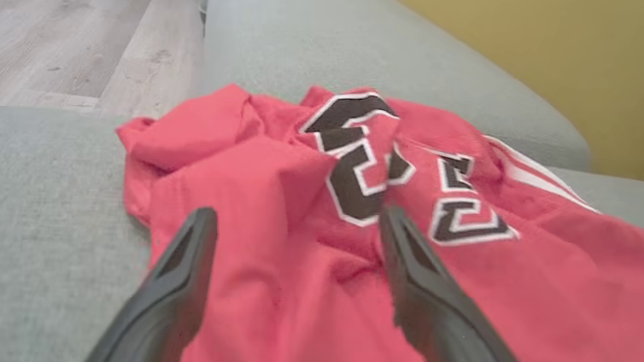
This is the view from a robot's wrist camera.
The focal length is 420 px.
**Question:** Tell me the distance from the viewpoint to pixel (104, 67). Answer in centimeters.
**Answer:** ~122.1 cm

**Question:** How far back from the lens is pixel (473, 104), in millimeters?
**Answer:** ~594 mm

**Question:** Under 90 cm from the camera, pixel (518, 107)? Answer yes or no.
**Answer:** Yes

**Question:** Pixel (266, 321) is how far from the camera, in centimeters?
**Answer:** ~14.5 cm

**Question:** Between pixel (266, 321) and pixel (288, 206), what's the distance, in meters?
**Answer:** ~0.056 m

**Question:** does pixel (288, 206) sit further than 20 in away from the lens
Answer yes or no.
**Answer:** No

